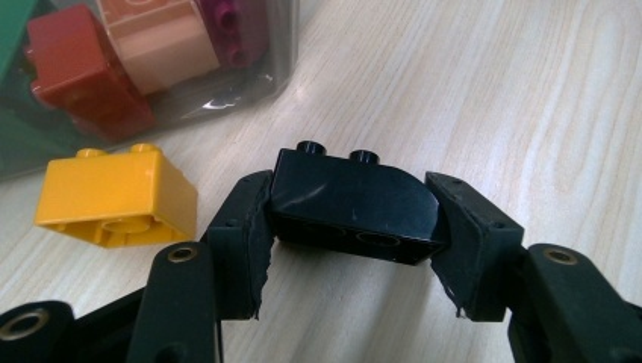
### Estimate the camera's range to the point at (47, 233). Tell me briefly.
11.6 cm or so.

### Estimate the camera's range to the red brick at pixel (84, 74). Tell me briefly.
10.0 cm or so.

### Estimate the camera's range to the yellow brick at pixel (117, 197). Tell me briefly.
8.9 cm or so.

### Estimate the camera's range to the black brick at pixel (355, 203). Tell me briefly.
8.5 cm or so.

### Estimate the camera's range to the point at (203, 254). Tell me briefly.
6.8 cm or so.

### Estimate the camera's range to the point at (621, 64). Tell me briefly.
14.3 cm or so.

